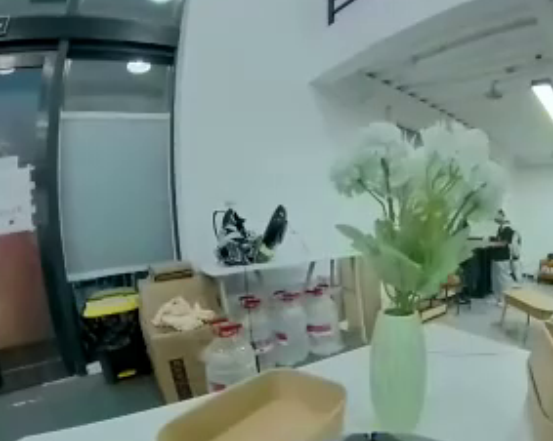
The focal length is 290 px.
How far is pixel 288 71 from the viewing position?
109.93 inches

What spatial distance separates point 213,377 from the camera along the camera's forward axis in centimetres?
137.0

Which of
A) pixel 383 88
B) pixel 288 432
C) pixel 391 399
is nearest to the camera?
pixel 391 399

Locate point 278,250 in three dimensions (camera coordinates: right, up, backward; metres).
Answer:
(0.011, -0.222, -2.244)

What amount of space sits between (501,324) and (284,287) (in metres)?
2.635

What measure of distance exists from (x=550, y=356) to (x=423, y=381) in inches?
5.01

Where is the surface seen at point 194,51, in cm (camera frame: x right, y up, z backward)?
(-70.8, 138.1, -243.8)

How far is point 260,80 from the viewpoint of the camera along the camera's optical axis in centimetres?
267.0

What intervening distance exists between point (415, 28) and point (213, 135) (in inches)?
66.45

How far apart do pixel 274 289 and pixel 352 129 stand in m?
1.925

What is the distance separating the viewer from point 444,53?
244.2cm

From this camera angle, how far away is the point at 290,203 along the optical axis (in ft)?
8.966

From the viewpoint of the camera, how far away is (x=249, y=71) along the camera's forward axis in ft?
8.603

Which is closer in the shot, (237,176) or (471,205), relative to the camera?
(471,205)

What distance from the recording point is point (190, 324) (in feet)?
5.090

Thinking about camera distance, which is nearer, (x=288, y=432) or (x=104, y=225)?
(x=288, y=432)

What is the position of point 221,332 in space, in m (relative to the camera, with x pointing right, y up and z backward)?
(-0.289, -0.541, -1.428)

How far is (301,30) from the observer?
2865 mm

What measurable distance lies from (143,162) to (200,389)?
5.987ft

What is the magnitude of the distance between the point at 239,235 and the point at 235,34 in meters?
1.825

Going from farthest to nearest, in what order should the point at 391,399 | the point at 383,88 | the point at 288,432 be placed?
the point at 383,88 > the point at 288,432 > the point at 391,399

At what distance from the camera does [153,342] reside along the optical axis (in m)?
1.478

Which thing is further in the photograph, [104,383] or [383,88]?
[383,88]
